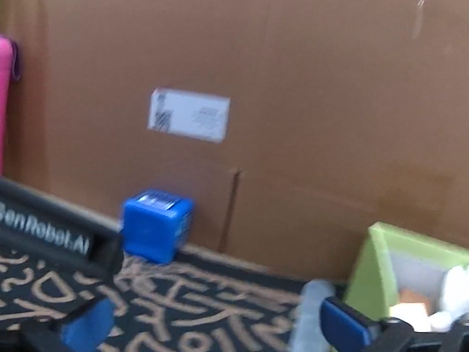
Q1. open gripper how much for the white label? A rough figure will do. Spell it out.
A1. Forty-six millimetres

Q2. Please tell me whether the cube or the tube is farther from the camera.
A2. The cube

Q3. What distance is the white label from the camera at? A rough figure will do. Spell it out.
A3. Three hundred thirty millimetres

